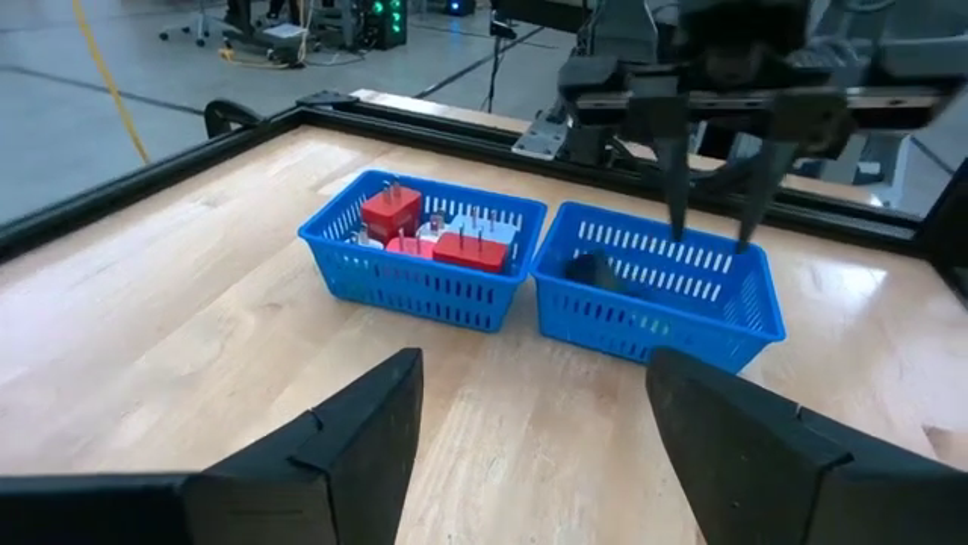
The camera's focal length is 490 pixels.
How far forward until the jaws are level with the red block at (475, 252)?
208mm
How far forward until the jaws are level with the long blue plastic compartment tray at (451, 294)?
200mm
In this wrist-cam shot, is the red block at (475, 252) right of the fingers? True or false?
False
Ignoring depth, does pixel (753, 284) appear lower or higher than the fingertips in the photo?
Higher
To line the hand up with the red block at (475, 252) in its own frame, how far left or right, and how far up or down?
Left 19mm; down 37mm
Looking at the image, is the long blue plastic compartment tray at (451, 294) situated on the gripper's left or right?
Left
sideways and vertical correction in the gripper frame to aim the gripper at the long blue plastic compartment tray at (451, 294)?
Left 35mm; down 64mm
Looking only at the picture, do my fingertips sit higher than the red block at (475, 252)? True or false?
False
